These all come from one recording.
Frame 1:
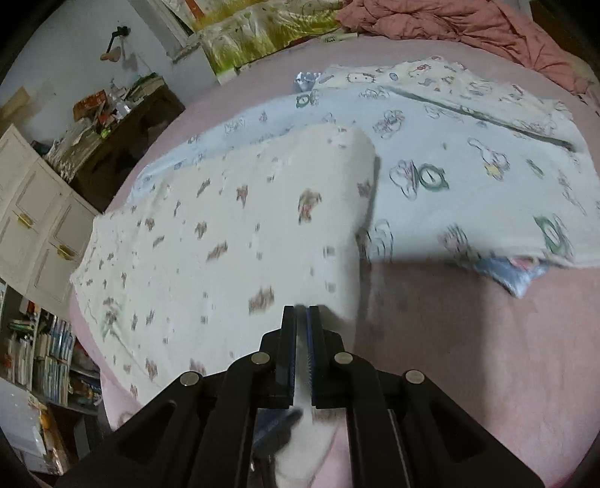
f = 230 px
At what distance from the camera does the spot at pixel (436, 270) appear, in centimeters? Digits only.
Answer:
14.3
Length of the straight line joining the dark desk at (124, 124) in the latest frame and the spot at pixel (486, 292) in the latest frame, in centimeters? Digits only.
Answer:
161.0
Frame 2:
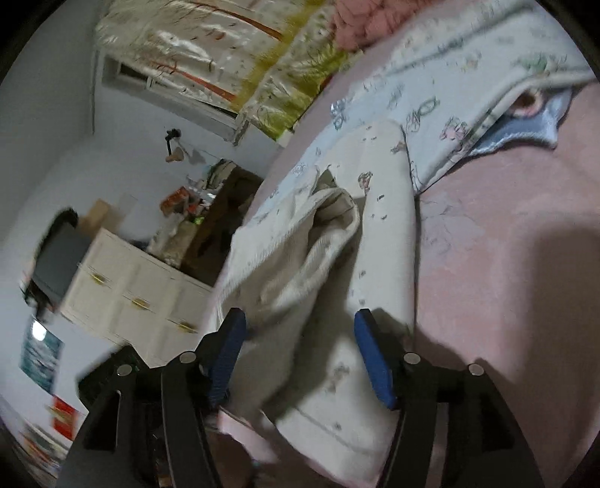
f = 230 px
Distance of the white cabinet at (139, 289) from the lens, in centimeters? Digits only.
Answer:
116.3
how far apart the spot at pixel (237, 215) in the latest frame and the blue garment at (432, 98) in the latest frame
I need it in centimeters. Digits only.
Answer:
163.4
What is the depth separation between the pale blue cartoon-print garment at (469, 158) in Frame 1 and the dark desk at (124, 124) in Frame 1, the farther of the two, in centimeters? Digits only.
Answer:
74.6
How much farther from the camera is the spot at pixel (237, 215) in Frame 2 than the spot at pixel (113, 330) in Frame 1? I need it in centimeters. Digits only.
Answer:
145.5
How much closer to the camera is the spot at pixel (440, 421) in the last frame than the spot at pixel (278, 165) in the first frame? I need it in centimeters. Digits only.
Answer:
11.5
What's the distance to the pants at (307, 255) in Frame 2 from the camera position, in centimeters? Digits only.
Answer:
16.6
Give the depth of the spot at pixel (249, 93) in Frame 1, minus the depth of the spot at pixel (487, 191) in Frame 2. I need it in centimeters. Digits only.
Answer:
44.0
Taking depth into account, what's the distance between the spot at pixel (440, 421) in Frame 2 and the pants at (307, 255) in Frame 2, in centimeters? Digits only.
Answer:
13.6
